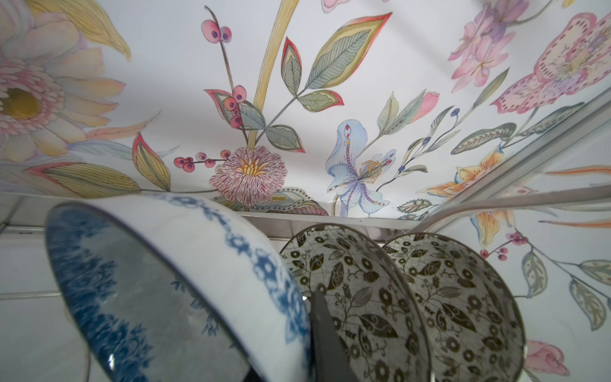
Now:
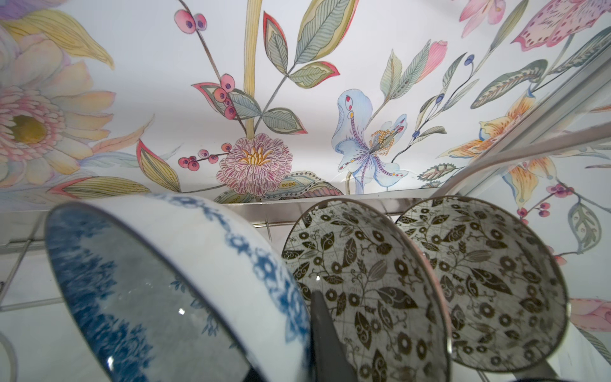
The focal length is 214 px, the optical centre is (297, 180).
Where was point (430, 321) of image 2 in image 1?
[409, 351]
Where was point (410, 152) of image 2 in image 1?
[394, 184]
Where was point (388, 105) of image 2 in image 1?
[381, 139]
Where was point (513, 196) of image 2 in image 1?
[478, 238]
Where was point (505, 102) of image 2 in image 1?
[479, 153]
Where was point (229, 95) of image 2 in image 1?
[238, 105]
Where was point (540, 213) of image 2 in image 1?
[499, 256]
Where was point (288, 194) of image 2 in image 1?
[277, 208]
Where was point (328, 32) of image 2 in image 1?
[340, 66]
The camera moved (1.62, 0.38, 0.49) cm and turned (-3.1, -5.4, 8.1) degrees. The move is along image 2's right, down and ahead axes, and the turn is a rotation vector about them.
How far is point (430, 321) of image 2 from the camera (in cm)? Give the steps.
In image 1: (409, 351)
Lens distortion: small, but non-square pixels can throw off triangulation
Estimated depth ≈ 11.8 cm
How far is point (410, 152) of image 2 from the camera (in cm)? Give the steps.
In image 1: (394, 184)
Lens distortion: small
With the camera's turn undone = (394, 184) rotated by (3.1, 5.4, -8.1) degrees = (418, 156)
Parallax in x = 418 - 410 = 8 px, too small to triangulate
Estimated depth ≈ 36.5 cm
